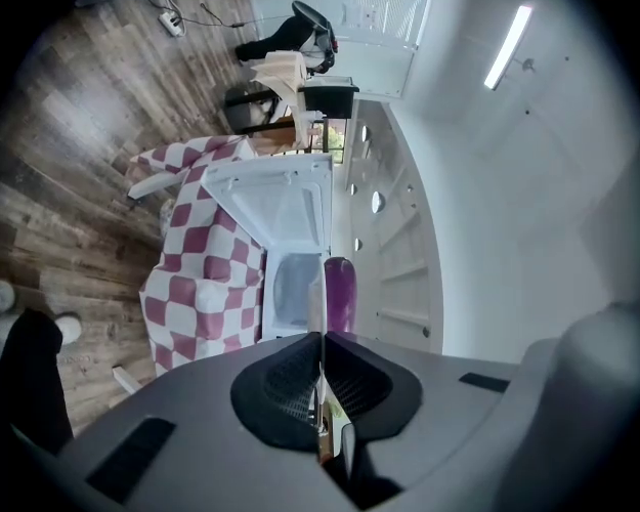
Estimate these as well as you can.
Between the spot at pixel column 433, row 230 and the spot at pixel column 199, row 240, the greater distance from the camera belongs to the spot at pixel column 433, row 230.
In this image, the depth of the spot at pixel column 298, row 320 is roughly 51 centimetres.
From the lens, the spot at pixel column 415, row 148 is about 176 centimetres away.
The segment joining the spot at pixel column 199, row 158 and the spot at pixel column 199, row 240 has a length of 31 centimetres.
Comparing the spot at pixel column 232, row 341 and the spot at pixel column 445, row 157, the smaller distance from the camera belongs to the spot at pixel column 232, row 341.
